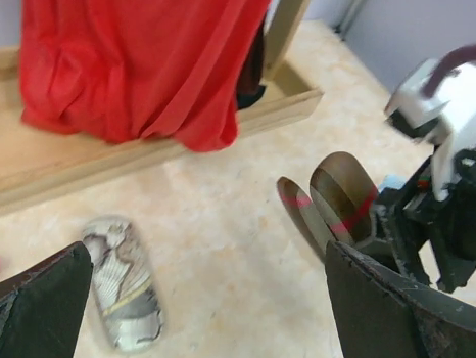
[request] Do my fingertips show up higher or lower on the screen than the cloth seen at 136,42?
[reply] Lower.
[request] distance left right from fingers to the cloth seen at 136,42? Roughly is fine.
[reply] Left by 89 millimetres.
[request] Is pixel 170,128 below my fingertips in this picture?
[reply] No.
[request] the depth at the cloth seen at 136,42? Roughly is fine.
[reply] Approximately 478 millimetres.
